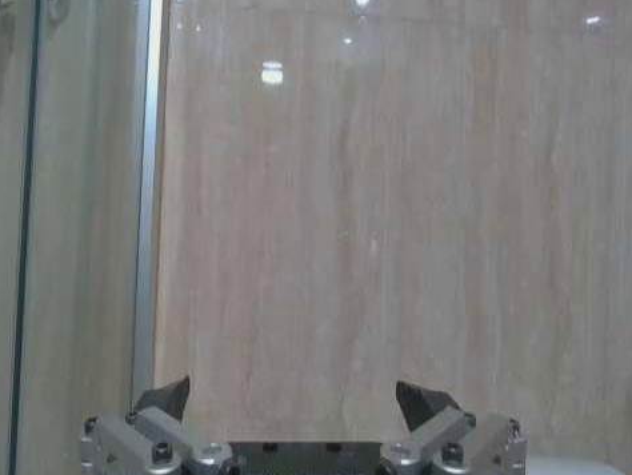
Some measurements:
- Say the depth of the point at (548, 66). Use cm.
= 92.8
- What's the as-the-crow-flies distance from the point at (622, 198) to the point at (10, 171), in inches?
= 41.2
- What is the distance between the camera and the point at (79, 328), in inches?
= 22.1
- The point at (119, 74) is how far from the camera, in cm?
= 67.8
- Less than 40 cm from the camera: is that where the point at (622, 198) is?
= No.
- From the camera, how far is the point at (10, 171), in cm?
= 40.9
